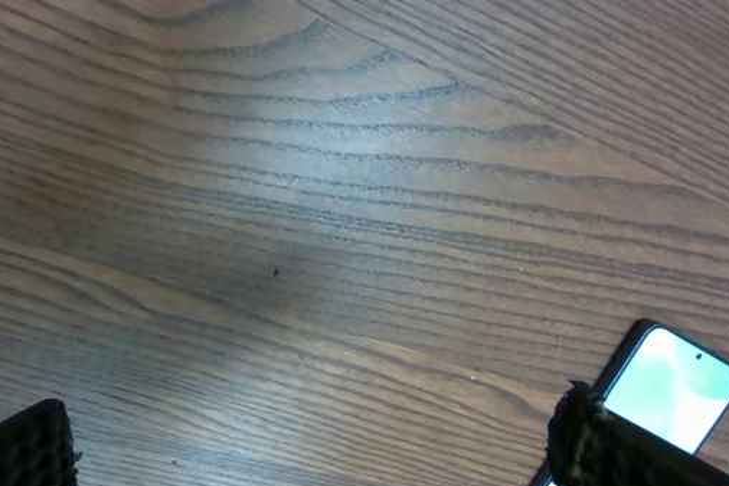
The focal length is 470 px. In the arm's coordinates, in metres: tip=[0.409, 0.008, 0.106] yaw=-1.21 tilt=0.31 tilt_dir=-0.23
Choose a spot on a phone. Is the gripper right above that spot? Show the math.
Phone: pixel (676, 381)
Where the gripper would land: (253, 286)
Error right in the image ≈ 0.221 m
Error up in the image ≈ -0.057 m
Image right, in the arm's axes = (cos(yaw), sin(yaw)) = (cos(-1.21), sin(-1.21)) = (0.353, -0.936)
Image up, in the arm's axes = (-sin(yaw), cos(yaw)) = (0.936, 0.353)
Move = error right · image right + error up · image up = 0.221 · (0.353, -0.936) + (-0.057) · (0.936, 0.353) = (0.025, -0.227) m
Target = tip + move = (0.409, 0.008) + (0.025, -0.227) = (0.434, -0.219) m
Length of the move = √(0.025² + (-0.227)²) = 0.228 m
Lined up (within 0.02 m)? 0.228 ≥ 0.02, so no
